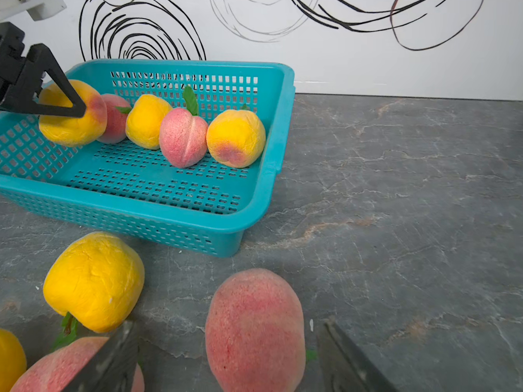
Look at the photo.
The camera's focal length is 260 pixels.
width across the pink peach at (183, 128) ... 59 millimetres
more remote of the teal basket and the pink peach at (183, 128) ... the pink peach
